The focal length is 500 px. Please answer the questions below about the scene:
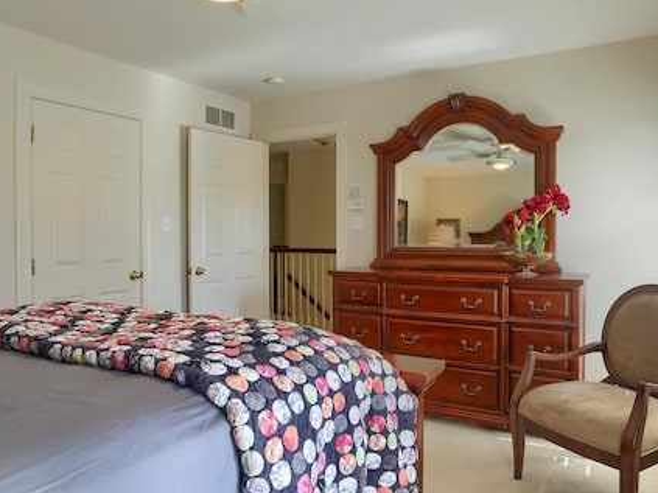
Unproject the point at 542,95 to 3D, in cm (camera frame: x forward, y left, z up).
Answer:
(332, -145, 102)

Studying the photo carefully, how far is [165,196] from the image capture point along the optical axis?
400 cm

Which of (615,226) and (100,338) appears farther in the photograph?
(615,226)

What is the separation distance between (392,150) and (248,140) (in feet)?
4.51

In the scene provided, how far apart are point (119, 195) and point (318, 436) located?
3036 millimetres

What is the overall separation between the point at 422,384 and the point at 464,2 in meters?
2.08

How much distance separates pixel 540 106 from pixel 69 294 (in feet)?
11.1

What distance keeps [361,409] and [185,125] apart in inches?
133

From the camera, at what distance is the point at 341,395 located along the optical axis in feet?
4.14

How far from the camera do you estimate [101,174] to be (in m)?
3.57

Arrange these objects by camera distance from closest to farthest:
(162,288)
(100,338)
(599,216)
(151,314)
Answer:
(100,338)
(151,314)
(599,216)
(162,288)

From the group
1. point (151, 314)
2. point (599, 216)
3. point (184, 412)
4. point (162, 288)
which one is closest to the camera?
point (184, 412)

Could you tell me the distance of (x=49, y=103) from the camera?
328 cm

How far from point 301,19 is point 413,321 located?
1.98 meters

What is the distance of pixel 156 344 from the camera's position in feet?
4.36

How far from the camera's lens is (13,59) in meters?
3.11

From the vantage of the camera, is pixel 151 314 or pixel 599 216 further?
pixel 599 216

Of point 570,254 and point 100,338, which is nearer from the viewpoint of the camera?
point 100,338

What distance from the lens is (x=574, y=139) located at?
3229 mm

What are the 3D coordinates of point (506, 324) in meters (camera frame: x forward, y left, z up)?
(2.99, -1.09, -0.48)

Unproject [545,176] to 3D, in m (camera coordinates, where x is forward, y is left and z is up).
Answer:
(3.29, -1.46, 0.47)

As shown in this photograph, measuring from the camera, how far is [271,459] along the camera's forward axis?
39.9 inches

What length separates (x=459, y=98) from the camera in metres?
3.52
